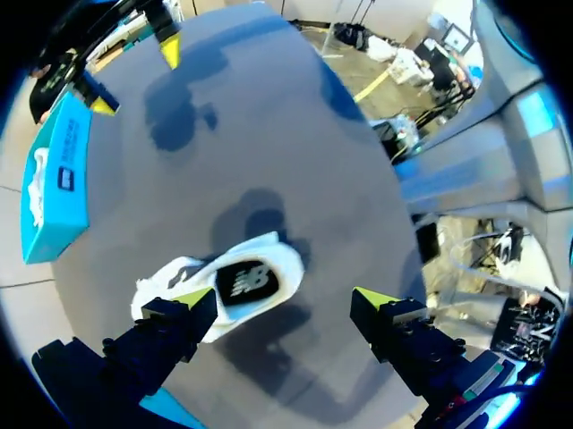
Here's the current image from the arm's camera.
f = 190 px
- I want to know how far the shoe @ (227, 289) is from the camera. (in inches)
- 9.5 inches
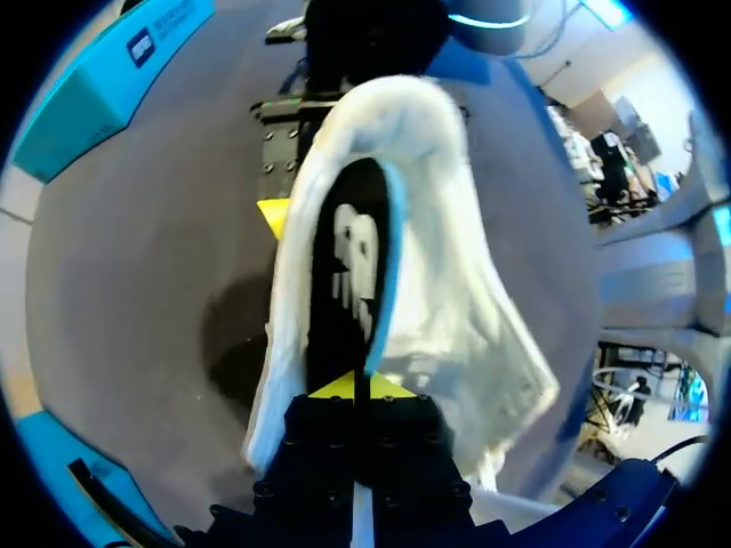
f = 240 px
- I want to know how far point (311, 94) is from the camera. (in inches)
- 4.2 inches
